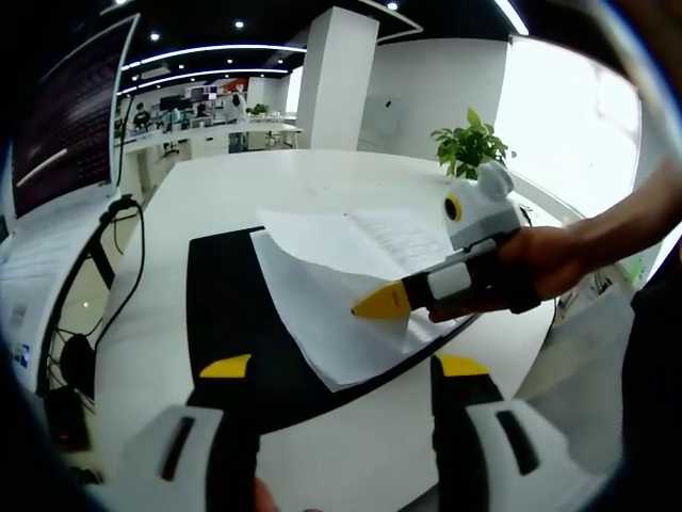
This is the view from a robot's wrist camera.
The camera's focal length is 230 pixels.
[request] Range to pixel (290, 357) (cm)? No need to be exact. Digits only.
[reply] 20
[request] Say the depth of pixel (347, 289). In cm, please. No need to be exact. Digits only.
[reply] 29
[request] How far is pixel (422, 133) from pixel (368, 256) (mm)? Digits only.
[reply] 2932
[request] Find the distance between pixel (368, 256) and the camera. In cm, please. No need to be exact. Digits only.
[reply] 35
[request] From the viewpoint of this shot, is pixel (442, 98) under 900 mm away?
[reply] No
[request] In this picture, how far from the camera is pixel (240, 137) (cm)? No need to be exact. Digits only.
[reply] 363
